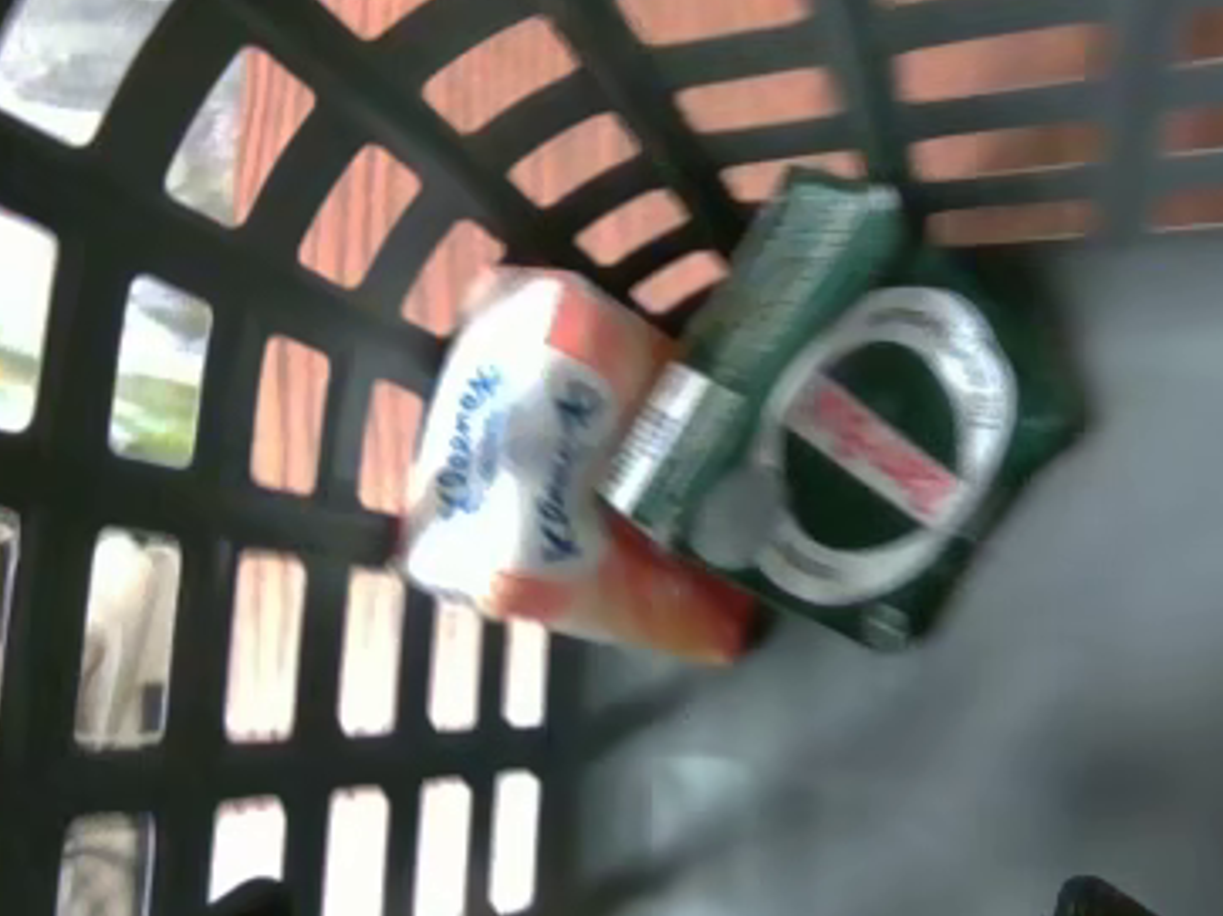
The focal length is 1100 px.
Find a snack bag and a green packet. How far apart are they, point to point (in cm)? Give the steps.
Snack bag: at (521, 549), depth ≈ 16.8 cm
Green packet: at (866, 400), depth ≈ 17.8 cm
Offset across the image ≈ 6.0 cm
Depth offset = 17.8 - 16.8 = 1.0 cm
Straight-line distance = √(offset across the image² + depth offset²) = √(6.0² + 1.0²) = 6.1 cm
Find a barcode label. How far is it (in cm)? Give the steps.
Position in the image: (677, 390)
Edge pixels: (611, 505), (693, 369)
Apparent span = √((693 - 611)² + (505 - 369)²) = 159 px
Physical span ≈ 2.5 cm
Distance from the camera = focal length · physical span / apparent span = 1100 · 2.5 / 159 = 17.3 cm
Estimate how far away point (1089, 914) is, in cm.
8.5
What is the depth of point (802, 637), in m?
0.22
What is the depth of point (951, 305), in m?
0.18
